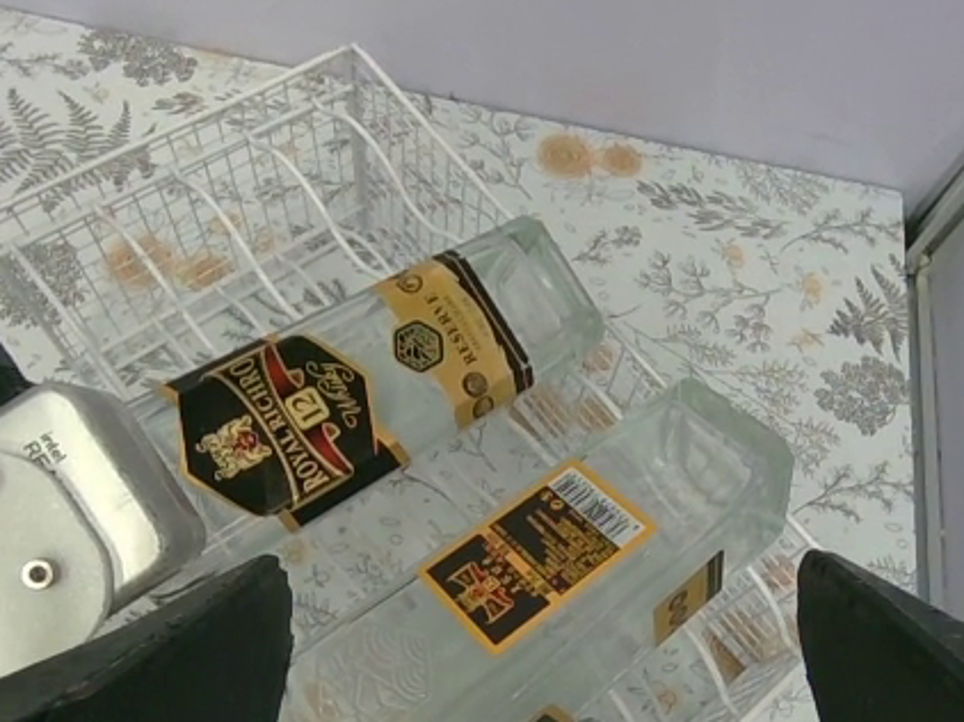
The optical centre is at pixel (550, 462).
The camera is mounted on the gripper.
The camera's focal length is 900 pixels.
What is the position of the brown label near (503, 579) relative to the gripper's fingertip point, as x, y, z in cm with camera axes x right, y down, z forward?
-1.4, 2.0, 15.2
in camera coordinates (x right, y down, z forward), what is the position of the bottle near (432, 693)? use cm.
-3.7, 7.3, 28.2
